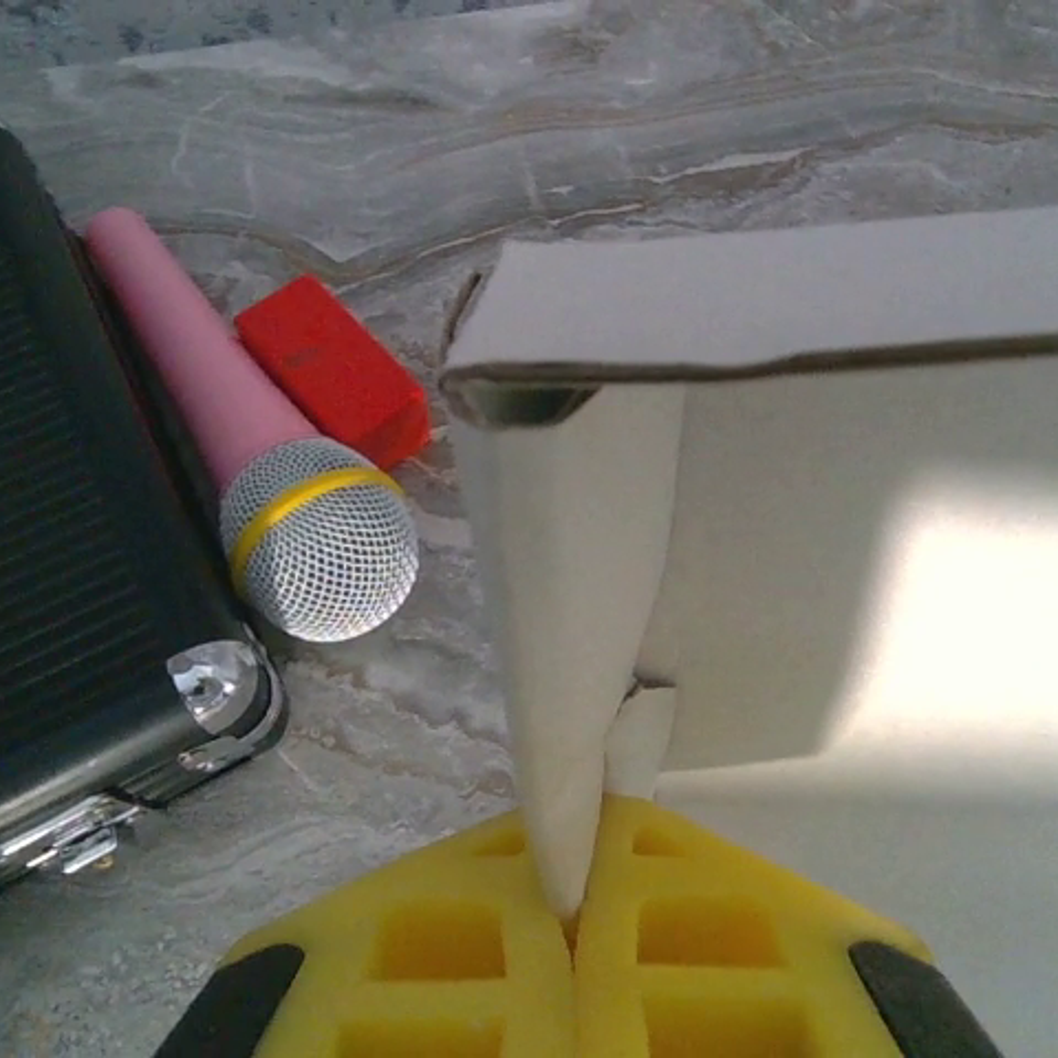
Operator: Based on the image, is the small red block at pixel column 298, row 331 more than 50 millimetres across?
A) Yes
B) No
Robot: B
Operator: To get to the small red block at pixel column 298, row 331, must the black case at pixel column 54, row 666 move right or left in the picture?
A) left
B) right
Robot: B
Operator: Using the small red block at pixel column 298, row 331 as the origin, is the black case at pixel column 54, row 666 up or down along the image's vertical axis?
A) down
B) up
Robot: A
